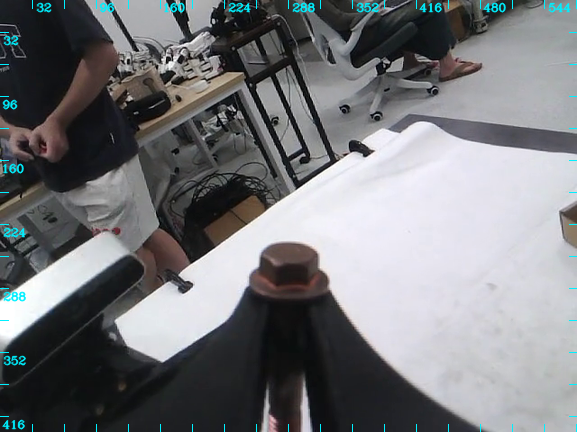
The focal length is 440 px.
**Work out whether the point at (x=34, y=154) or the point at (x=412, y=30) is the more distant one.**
The point at (x=412, y=30)

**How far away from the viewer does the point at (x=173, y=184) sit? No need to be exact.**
10ft

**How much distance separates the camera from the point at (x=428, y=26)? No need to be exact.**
9ft

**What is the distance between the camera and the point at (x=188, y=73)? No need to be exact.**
7ft

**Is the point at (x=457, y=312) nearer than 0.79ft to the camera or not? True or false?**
False

